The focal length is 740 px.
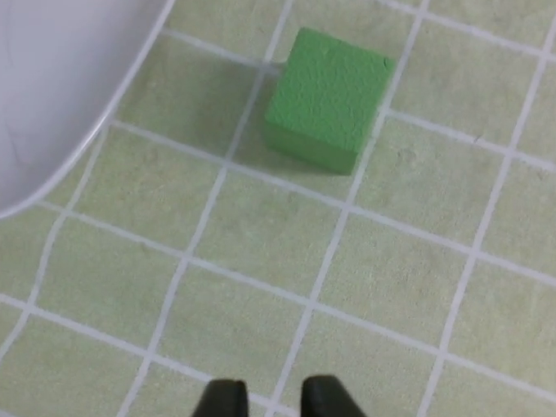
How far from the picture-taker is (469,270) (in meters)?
0.275

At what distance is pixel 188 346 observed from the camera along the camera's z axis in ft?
0.884

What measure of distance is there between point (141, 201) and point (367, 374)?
10.6cm

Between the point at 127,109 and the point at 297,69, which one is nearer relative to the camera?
the point at 297,69

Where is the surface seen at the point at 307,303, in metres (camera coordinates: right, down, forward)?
(0.011, 0.035, 0.272)

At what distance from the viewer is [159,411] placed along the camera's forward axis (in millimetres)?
265

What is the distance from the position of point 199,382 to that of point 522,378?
11.6 cm

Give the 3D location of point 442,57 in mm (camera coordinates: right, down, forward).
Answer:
(63, -58, 292)

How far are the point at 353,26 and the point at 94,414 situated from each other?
0.177 m

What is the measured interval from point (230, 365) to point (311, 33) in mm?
121

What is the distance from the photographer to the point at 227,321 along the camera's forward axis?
27.1cm

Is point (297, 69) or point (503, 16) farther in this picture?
point (503, 16)

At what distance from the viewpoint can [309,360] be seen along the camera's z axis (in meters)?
0.268

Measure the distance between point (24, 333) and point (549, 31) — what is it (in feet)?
0.753

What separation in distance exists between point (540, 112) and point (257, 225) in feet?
0.376

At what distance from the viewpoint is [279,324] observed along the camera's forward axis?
271mm

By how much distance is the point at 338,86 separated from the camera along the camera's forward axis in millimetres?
252

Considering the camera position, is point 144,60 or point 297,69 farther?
point 144,60

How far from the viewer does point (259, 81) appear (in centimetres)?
29.0

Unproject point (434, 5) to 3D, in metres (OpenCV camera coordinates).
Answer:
(0.061, -0.079, 0.296)

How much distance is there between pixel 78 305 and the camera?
272 millimetres
